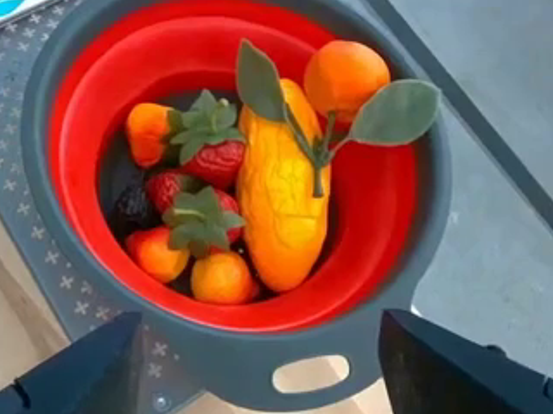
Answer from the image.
**Question:** Going by the image alone, is the orange fruit @ (346, 69) on the right or the left of the red strawberry @ (168, 181)?
**Answer:** right

**Question:** To end up at the red bowl @ (161, 56), should the orange fruit @ (346, 69) be nudged left or right?
**Answer:** left

**Question:** Image-space vertical direction needed to move the red strawberry @ (168, 181) onto the red bowl @ (161, 56): up or down?
**Answer:** up

**Question:** with the red strawberry @ (168, 181) as reference, is the orange fruit @ (346, 69) up or down in the image
**Answer:** up

